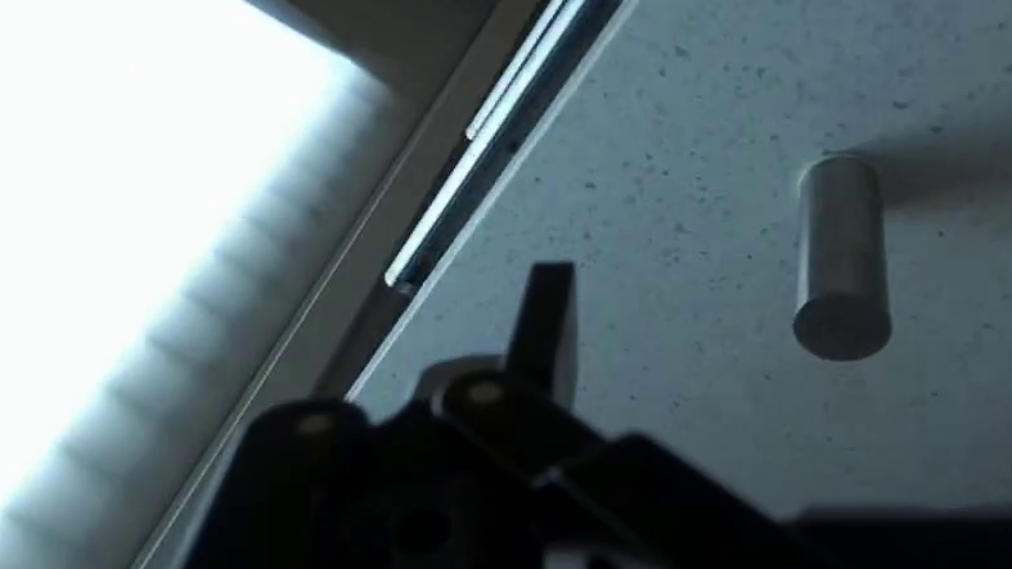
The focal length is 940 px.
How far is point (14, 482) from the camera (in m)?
0.617
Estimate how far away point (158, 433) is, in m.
0.686
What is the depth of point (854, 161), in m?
0.366
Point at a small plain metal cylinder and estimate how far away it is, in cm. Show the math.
Position in the image: (841, 317)
Opposite edges: (799, 261), (883, 254)
Apparent size = sqrt((883 - 799)^2 + (261 - 254)^2) = 84 px
True size ≈ 2.9 cm
Depth = focal length * true size / apparent size = 940 * 2.9 / 84 = 32.5 cm
